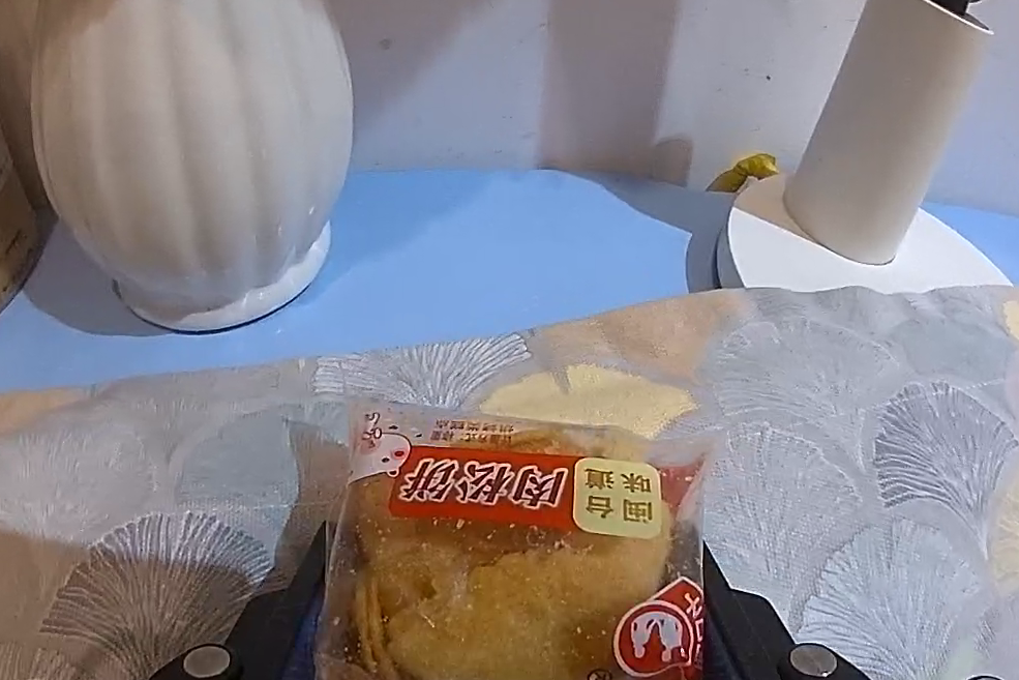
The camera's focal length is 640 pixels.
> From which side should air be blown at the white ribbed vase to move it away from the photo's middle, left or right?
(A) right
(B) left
(A) right
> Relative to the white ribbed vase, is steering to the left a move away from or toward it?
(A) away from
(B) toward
(B) toward
